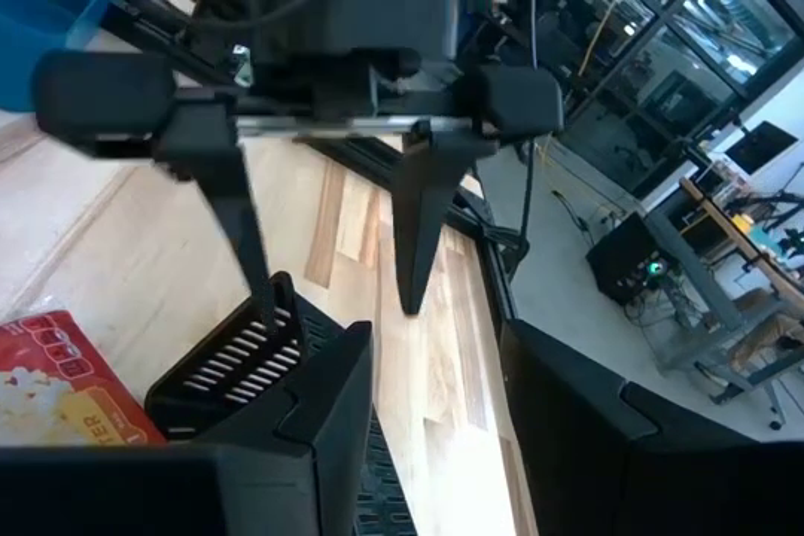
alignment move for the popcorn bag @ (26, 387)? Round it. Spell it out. Left: seventeen centimetres, down: six centimetres.
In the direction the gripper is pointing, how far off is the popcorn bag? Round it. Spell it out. Seven centimetres.
